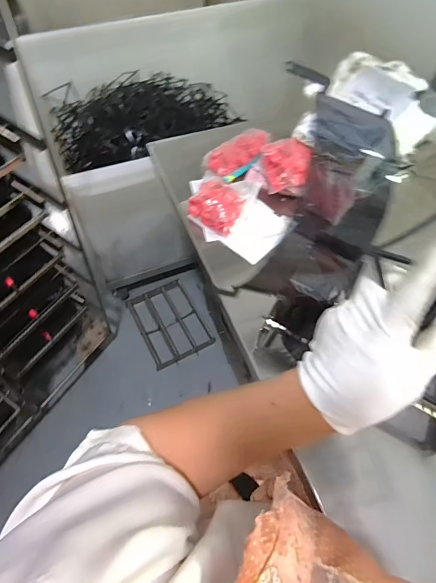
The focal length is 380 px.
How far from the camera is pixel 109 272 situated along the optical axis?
1388 millimetres

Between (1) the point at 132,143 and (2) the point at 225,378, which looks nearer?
(1) the point at 132,143

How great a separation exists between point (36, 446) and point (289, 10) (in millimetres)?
1991

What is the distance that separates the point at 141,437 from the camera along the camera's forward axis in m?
0.347

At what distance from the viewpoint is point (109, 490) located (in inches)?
9.83

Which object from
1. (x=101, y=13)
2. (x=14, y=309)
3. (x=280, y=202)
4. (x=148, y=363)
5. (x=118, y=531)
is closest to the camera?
(x=118, y=531)

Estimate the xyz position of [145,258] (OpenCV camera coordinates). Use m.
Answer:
(-0.269, -0.124, 1.405)

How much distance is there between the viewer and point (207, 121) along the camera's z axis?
1640 mm

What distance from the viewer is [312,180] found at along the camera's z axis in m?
0.788

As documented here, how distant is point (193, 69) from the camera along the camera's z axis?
154.7 centimetres

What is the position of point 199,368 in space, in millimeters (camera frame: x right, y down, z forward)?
(-71, 289, 1470)

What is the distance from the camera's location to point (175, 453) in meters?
0.351

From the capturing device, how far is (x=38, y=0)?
2.055 meters

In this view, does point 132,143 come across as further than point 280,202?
Yes

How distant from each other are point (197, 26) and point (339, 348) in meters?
1.615

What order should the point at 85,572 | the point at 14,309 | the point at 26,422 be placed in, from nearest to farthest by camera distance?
the point at 85,572 < the point at 14,309 < the point at 26,422

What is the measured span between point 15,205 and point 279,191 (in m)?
0.614

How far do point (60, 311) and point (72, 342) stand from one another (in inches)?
11.06

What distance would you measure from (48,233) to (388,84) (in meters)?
0.873

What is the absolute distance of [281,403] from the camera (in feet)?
1.096

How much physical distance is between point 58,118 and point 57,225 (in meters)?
0.789

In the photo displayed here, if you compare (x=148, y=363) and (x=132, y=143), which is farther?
(x=148, y=363)

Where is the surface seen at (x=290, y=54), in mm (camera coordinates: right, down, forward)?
(340, -1112, 1760)
